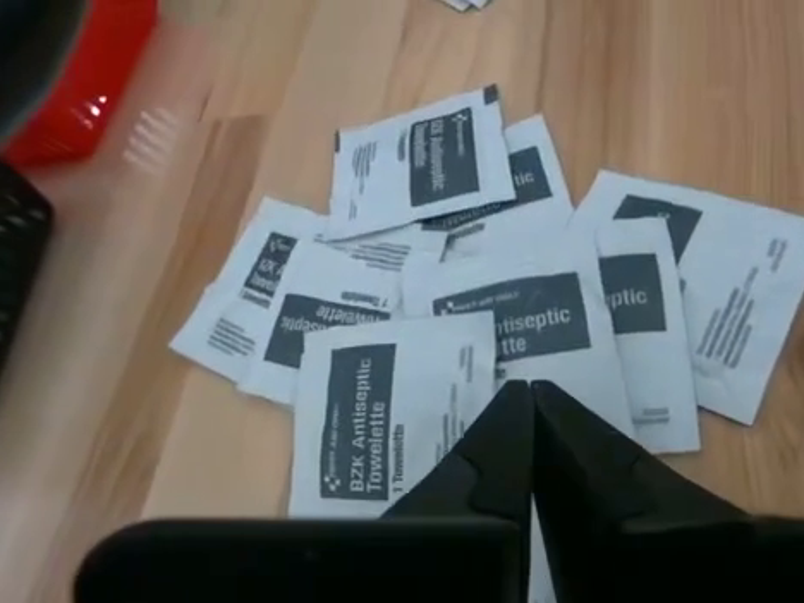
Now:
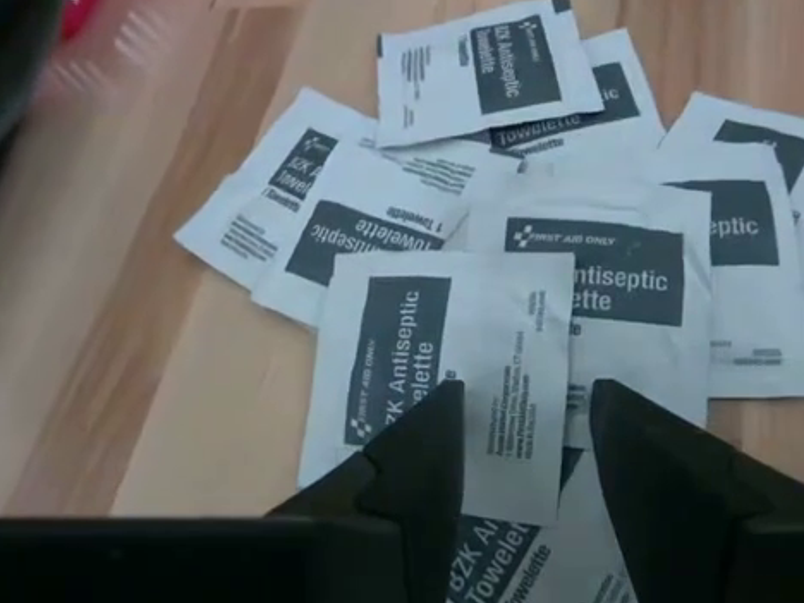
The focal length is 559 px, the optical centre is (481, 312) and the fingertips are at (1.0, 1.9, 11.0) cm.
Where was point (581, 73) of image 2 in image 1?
[499, 162]
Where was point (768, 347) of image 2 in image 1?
[657, 407]
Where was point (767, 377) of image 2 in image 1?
[655, 434]
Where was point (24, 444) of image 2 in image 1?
[56, 512]
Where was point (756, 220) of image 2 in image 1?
[645, 290]
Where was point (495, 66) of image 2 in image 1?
[426, 160]
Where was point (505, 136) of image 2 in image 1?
[435, 223]
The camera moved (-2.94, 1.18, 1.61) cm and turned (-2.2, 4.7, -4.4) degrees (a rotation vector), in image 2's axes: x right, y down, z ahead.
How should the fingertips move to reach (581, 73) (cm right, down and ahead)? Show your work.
Match in image 1: (499, 162)
Lens distortion: small
Without the rotation = (499, 162) rotated by (2.2, -4.7, 4.4) degrees = (466, 139)
Parallax in x = 466 − 581 = -115 px
Pixels from centre = 466 − 481 = -15 px
Depth = (focal length × move right − pixels from centre × move ahead) ÷ parallax = (559 × (-2.94) − (-15) × 1.61) ÷ (-115) = (-1643.46 − (-24.15)) ÷ (-115) = -1619.31 ÷ (-115) = 14.1 cm
Right of the camera = (x − centre x) × depth ÷ focal length = (581 − 481) × 14.1 ÷ 559 = 2.5 cm
Down from the camera = (y − centre y) × depth ÷ focal length = (73 − 312) × 14.1 ÷ 559 = -6.0 cm
From the fingertips = (right, down, depth) − fingertips = (2.5, -6.0, 14.1) − (1.0, 1.9, 11.0) = (1.5, -7.9, 3.1) cm
If I closed now, would that point be between the fingertips? no
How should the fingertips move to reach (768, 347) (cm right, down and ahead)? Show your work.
Match in image 1: (657, 407)
Lens distortion: small
Without the rotation = (657, 407) rotated by (2.2, -4.7, 4.4) degrees = (600, 394)
Parallax in x = 600 − 768 = -168 px
Pixels from centre = 600 − 481 = 119 px
Depth = (focal length × move right − pixels from centre × move ahead) ÷ parallax = (559 × (-2.94) − 119 × 1.61) ÷ (-168) = (-1643.46 − 191.59) ÷ (-168) = -1835.05 ÷ (-168) = 10.9 cm
Right of the camera = (x − centre x) × depth ÷ focal length = (768 − 481) × 10.9 ÷ 559 = 5.6 cm
Down from the camera = (y − centre y) × depth ÷ focal length = (347 − 312) × 10.9 ÷ 559 = 0.7 cm
From the fingertips = (right, down, depth) − fingertips = (5.6, 0.7, 10.9) − (1.0, 1.9, 11.0) = (4.6, -1.2, -0.1) cm
If I closed now, would that point be between the fingertips? maybe
